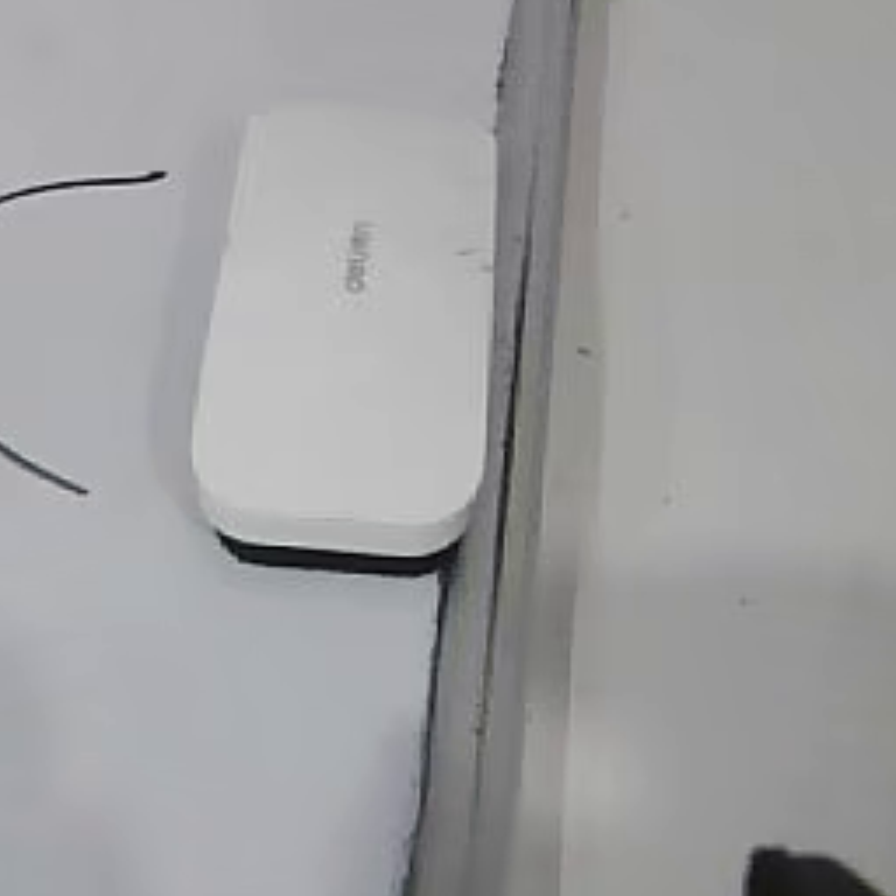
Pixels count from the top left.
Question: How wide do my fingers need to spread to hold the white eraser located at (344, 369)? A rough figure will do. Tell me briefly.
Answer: Best guess: 6cm.

